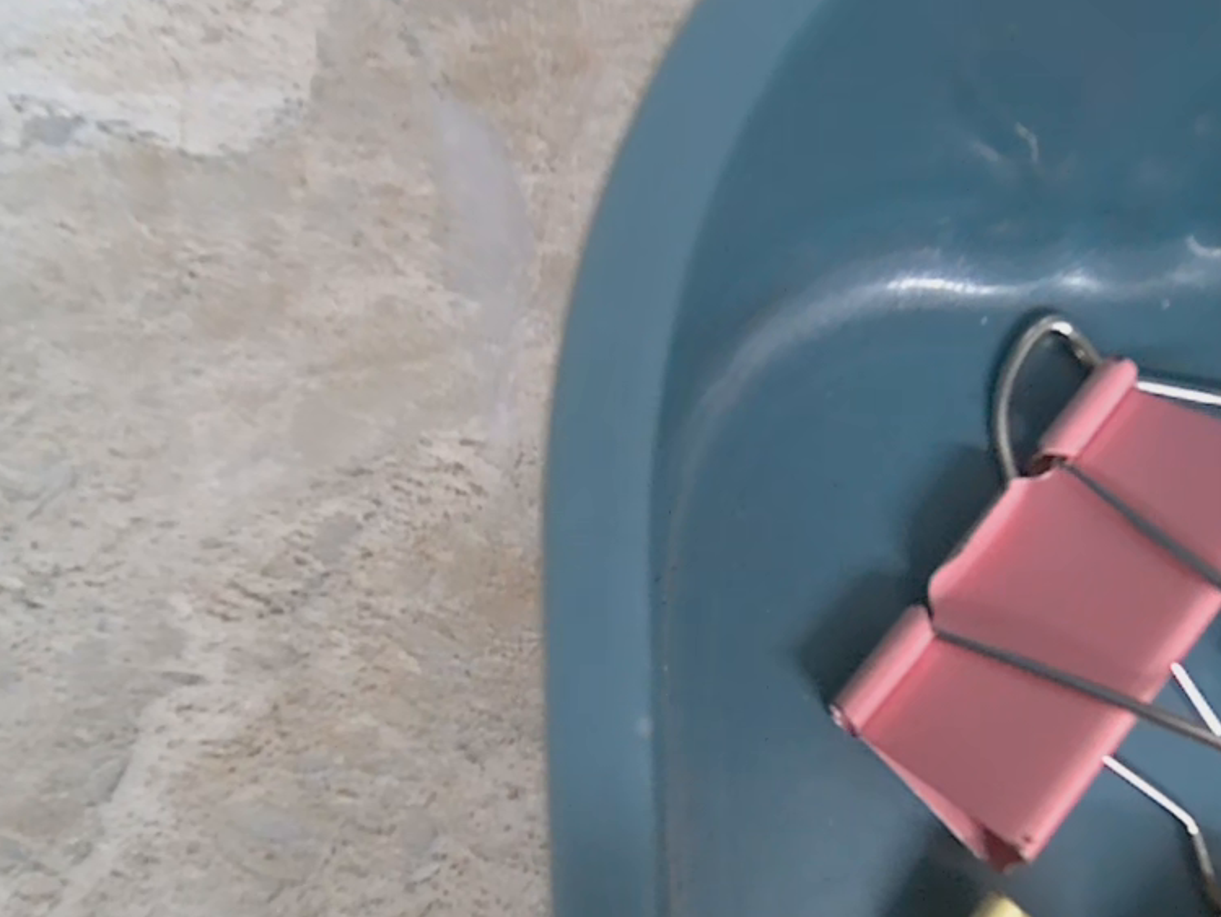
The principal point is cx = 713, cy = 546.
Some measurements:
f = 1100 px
x, y, z in inches of the pink clip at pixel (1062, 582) relative to the camera (x right, y down, z forward)?
Answer: 1.6, 0.0, 4.8
